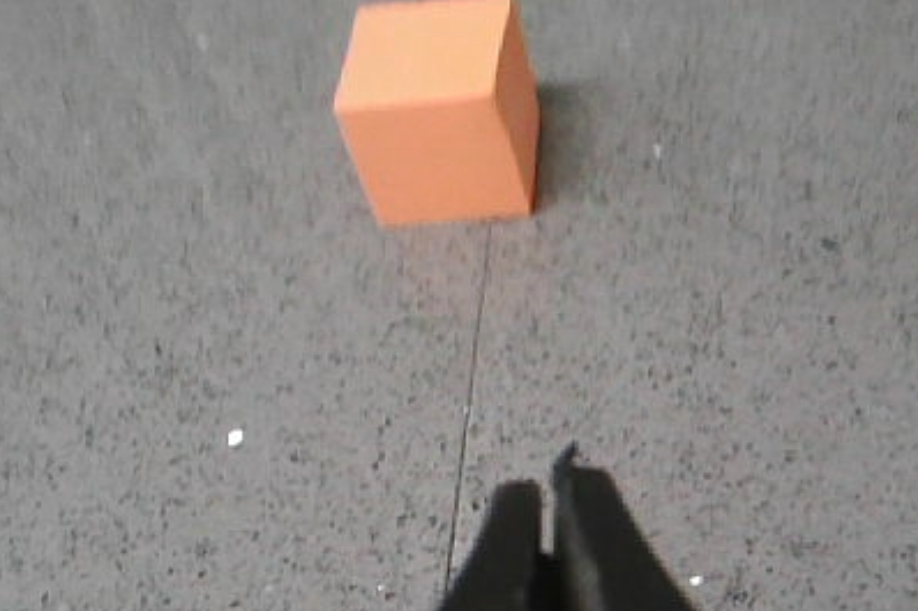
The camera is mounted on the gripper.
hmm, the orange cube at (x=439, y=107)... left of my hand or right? Left
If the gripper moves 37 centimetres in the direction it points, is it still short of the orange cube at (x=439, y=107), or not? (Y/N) N
